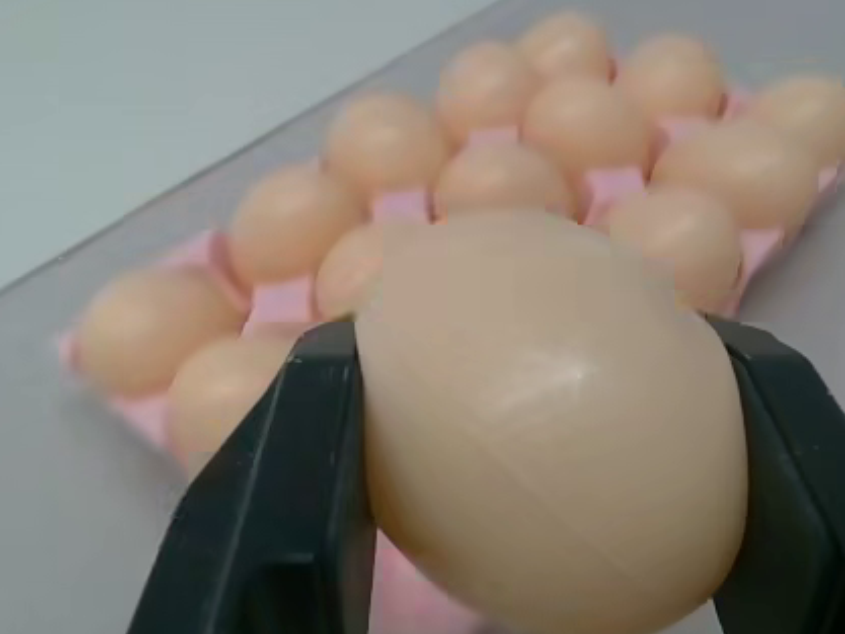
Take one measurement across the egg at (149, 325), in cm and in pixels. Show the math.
True span ≈ 3.9 cm
Edges: (85, 377), (211, 276)
Span in pixels = √((211 − 85)² + (377 − 276)²) = 161 px
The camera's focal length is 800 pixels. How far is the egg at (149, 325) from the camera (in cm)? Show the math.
Distance = focal length × true span ÷ span in pixels = 800 × 3.9 ÷ 161 = 19.4 cm
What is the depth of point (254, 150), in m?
0.329
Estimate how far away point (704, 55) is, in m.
0.276
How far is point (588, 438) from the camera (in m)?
0.068
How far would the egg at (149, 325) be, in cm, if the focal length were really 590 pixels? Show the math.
Distance = focal length × true span ÷ span in pixels = 590 × 3.9 ÷ 161 = 14.3 cm
